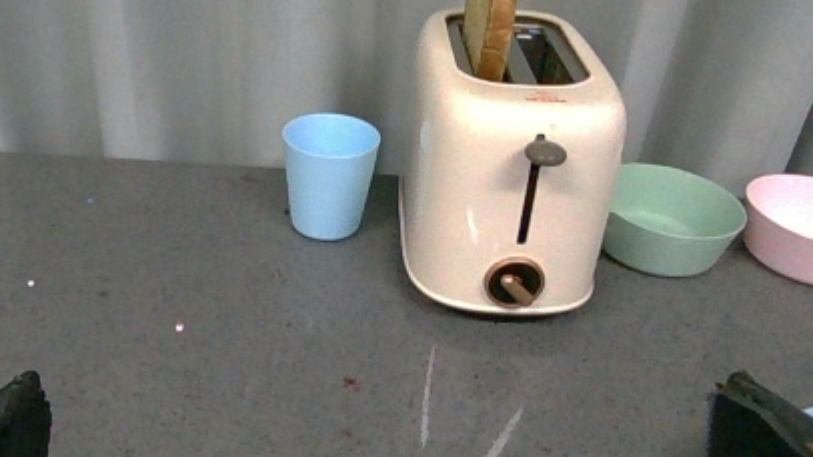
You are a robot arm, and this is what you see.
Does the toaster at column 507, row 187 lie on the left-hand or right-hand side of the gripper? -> Right
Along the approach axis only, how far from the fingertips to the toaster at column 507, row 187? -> 37.9 cm
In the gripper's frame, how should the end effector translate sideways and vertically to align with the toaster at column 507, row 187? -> Right by 12.2 cm, down by 16.0 cm
